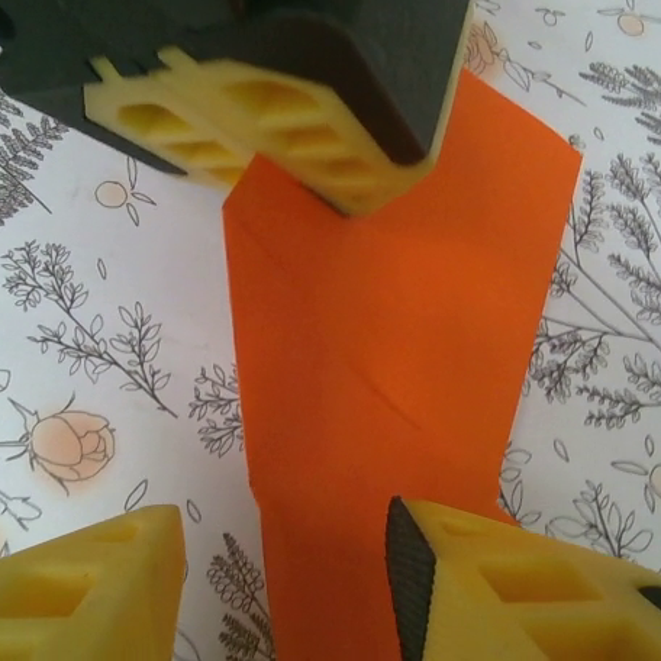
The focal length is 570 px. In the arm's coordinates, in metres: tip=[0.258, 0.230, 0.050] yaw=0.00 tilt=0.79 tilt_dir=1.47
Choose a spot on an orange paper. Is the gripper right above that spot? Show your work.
Orange paper: at (386, 326)
Spot straight below the gripper: (272, 525)
Offset right in the picture ~ 0.028 m
Offset up in the picture ~ 0.046 m
Picture right, in the arm's axes = (cos(yaw), sin(yaw)) = (cos(0.00), sin(0.00)) = (1.000, 0.000)
Picture up, in the arm's axes = (-sin(yaw), cos(yaw)) = (0.000, 1.000)
Move = offset right * picture right + offset up * picture up = 0.028 * (1.000, 0.000) + 0.046 * (0.000, 1.000) = (0.028, 0.046) m
New position = tip + move = (0.258, 0.230) + (0.028, 0.046) = (0.286, 0.276) m
Distance to move = sqrt(0.028**2 + 0.046**2) = 0.054 m
Lined up (within 0.02 m)? 0.054 >= 0.02, so no
